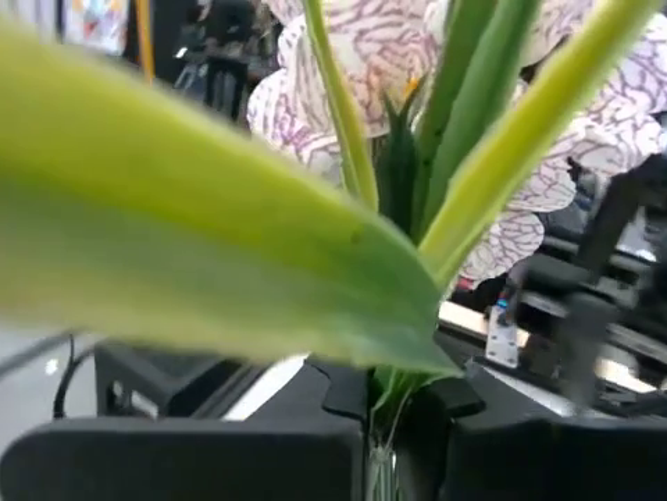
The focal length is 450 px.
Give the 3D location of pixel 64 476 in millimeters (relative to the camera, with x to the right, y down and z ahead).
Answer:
(-22, 18, 36)

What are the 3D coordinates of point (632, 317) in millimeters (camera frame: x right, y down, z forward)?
(198, 45, 296)

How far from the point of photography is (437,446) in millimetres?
66

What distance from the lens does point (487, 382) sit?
0.225 feet

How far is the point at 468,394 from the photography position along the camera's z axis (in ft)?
0.21

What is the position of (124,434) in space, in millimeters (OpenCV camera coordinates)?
(-16, 15, 35)

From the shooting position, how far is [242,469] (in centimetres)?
3.5

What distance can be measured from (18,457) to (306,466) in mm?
23

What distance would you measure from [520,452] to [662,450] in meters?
0.01

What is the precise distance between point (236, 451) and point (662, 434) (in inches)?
1.30

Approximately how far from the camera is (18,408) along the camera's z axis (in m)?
1.43

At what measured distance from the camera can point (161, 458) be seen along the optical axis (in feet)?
0.12

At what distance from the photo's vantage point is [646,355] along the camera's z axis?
0.29 m

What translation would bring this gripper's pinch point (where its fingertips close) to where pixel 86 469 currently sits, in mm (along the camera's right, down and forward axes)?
(-29, -3, -74)

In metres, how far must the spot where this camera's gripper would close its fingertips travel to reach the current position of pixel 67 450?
0.08

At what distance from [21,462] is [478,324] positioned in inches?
33.72

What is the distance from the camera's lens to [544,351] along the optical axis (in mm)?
700

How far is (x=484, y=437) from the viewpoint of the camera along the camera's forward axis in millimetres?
51
